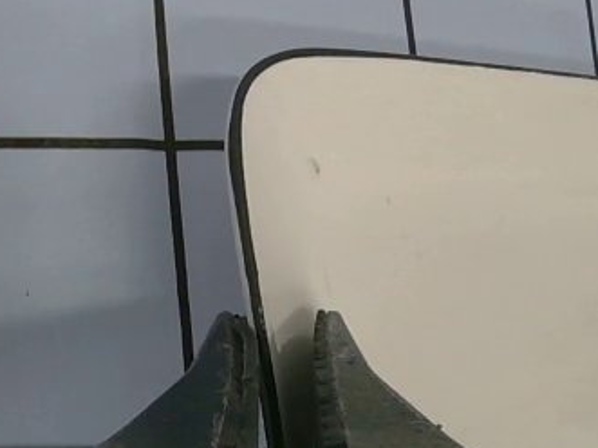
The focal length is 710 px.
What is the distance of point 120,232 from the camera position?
17.4cm

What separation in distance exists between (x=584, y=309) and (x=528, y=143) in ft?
0.17

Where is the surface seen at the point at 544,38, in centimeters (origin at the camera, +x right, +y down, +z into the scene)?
(8.8, -6.6, 25.4)

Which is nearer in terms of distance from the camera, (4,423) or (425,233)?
(4,423)

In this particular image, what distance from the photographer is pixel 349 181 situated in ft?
0.58

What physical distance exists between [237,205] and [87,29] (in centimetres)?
6.6

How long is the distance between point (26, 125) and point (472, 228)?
119 millimetres

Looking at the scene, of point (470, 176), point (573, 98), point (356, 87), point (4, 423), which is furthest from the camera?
point (573, 98)

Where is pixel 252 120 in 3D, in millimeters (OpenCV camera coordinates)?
(-10, -23, 155)

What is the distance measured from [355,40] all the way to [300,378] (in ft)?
0.38

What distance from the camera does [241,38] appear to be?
19.6cm

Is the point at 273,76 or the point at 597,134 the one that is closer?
the point at 273,76

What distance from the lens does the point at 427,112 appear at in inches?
7.65

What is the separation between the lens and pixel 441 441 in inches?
3.20

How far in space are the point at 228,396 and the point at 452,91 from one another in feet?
0.43

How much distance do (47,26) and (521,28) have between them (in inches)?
6.31

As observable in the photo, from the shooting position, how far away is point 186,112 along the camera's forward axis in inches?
7.34

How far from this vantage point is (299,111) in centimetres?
16.7

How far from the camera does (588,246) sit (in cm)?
21.7

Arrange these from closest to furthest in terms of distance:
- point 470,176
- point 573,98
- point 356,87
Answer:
1. point 356,87
2. point 470,176
3. point 573,98

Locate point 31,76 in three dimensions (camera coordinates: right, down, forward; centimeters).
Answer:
(-6.4, -3.5, 16.9)

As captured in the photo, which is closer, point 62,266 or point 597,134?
point 62,266

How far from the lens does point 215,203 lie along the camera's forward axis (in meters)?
0.19
